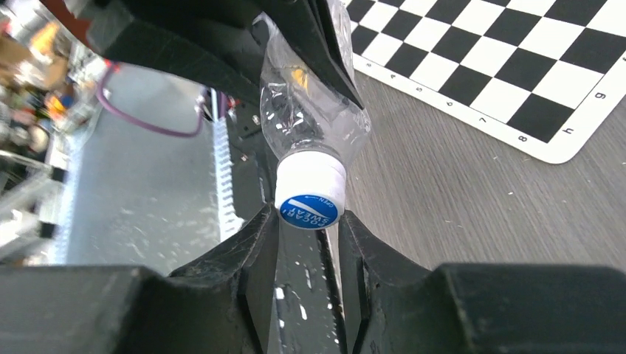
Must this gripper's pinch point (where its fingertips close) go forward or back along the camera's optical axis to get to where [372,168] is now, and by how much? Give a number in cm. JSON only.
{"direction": "forward", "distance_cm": 18.5}

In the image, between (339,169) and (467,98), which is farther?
(467,98)

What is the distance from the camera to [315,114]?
0.484 ft

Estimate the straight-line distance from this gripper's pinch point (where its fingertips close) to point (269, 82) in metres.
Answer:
0.065

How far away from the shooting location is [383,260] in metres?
0.083

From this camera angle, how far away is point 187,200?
1.450ft

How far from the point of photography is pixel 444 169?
0.300 meters

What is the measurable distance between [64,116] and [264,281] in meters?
0.730

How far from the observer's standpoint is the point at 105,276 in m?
0.034

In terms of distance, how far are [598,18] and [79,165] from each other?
0.792 m

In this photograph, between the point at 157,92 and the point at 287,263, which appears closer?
the point at 287,263

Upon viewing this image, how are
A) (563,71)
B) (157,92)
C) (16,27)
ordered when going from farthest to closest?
(16,27)
(157,92)
(563,71)

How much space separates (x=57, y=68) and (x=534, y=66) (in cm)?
313.0

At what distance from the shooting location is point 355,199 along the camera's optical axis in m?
0.332

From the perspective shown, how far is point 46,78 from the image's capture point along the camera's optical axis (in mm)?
2419

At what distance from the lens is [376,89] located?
1.196 ft

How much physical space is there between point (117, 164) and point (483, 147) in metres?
0.566

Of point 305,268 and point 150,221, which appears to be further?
point 150,221

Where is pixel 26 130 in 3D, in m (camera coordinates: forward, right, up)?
(2.164, -1.972, 0.328)

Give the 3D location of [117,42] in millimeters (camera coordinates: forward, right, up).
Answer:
(108, -67, 46)

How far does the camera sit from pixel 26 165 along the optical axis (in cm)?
208.0

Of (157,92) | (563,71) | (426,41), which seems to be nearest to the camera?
(563,71)

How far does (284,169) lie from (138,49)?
70 millimetres

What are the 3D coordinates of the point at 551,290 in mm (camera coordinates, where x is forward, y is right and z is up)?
(33, 25, -12)

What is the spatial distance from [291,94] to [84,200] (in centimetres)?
58.4

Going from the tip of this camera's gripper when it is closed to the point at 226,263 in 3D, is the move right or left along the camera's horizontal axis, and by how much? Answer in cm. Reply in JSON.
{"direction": "left", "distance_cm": 1.9}

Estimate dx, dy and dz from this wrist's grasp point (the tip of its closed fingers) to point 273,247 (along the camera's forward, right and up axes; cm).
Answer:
(-2.8, -1.3, -1.0)
